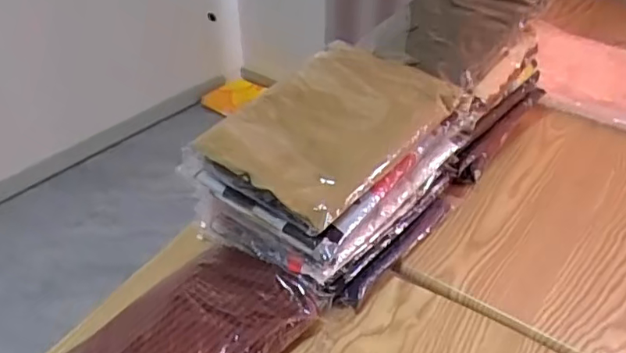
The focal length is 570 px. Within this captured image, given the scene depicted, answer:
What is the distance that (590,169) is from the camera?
2.946 ft

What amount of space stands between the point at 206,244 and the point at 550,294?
43.9 cm

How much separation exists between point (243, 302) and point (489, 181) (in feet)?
1.448

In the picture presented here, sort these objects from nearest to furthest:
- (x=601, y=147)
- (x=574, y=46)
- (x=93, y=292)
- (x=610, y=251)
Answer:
1. (x=610, y=251)
2. (x=601, y=147)
3. (x=574, y=46)
4. (x=93, y=292)

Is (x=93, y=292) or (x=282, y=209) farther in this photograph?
(x=93, y=292)

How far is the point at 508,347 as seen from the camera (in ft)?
2.075

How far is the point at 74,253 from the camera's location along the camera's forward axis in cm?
169.0

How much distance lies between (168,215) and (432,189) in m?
1.256

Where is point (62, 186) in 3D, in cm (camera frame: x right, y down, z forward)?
(-84.9, 3.3, 191.7)

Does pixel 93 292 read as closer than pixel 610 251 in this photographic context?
No

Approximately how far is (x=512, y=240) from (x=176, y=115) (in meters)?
2.046

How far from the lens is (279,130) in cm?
66.1

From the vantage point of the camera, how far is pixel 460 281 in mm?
694

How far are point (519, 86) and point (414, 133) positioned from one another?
31.9 centimetres

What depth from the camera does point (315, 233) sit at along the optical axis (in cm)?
58.1

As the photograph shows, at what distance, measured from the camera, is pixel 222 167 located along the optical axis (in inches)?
25.67

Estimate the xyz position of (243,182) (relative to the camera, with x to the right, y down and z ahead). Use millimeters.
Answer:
(-76, 6, 624)

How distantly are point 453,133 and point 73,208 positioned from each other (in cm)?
144.1

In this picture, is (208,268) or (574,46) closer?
(208,268)

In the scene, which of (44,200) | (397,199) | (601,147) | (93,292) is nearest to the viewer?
(397,199)

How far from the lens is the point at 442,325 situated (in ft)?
2.136

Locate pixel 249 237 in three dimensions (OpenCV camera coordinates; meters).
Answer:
(-0.075, 0.071, 0.669)

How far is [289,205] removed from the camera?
1.929ft
